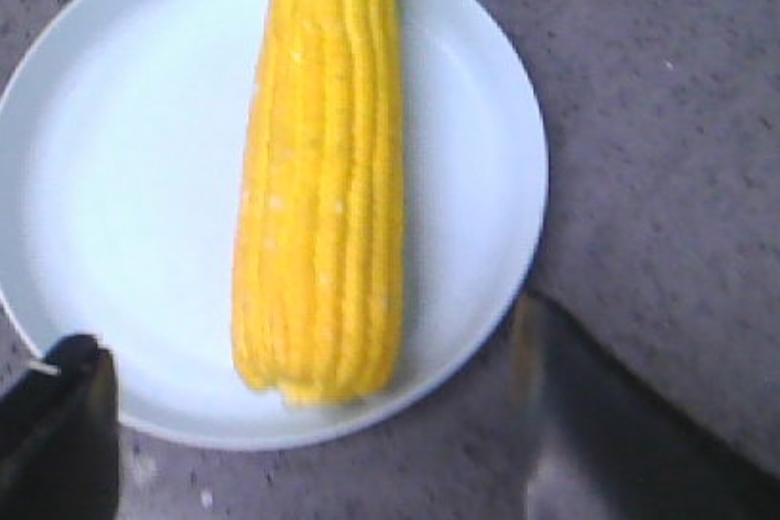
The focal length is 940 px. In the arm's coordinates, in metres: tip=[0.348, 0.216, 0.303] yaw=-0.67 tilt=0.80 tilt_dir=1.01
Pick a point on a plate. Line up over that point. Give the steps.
Plate: at (111, 155)
Going straight down, the gripper lands at: (394, 505)
Error right in the image ≈ -0.092 m
Error up in the image ≈ 0.115 m
Image right, in the arm's axes = (cos(yaw), sin(yaw)) = (cos(-0.67), sin(-0.67)) = (0.784, -0.621)
Image up, in the arm's axes = (-sin(yaw), cos(yaw)) = (0.621, 0.784)
Move = error right * image right + error up * image up = -0.092 * (0.784, -0.621) + 0.115 * (0.621, 0.784) = (-0.001, 0.147) m
Target = tip + move = (0.348, 0.216) + (-0.001, 0.147) = (0.347, 0.363) m
Length of the move = sqrt((-0.001)^2 + 0.147^2) = 0.147 m
Already lined up (within 0.02 m)? 0.147 >= 0.02, so no
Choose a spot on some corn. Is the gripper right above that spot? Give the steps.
Corn: at (320, 218)
Going straight down, the gripper lands at: (394, 505)
Error right in the image ≈ -0.014 m
Error up in the image ≈ 0.073 m
Image right, in the arm's axes = (cos(yaw), sin(yaw)) = (cos(-0.67), sin(-0.67)) = (0.784, -0.621)
Image up, in the arm's axes = (-sin(yaw), cos(yaw)) = (0.621, 0.784)
Move = error right * image right + error up * image up = -0.014 * (0.784, -0.621) + 0.073 * (0.621, 0.784) = (0.034, 0.066) m
Target = tip + move = (0.348, 0.216) + (0.034, 0.066) = (0.382, 0.282) m
Length of the move = sqrt(0.034^2 + 0.066^2) = 0.074 m
Lined up (within 0.02 m)? 0.074 >= 0.02, so no
